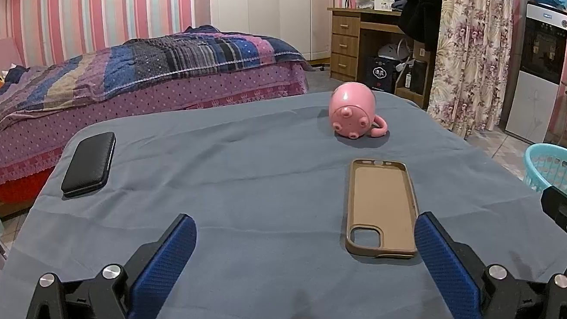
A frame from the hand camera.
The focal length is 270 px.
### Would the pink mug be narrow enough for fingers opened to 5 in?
Yes.

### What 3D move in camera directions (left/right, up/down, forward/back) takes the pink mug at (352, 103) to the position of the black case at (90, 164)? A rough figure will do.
Left by 16 in, down by 4 in and back by 3 in.

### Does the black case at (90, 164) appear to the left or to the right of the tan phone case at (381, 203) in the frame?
Left.

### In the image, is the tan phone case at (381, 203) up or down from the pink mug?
Down.

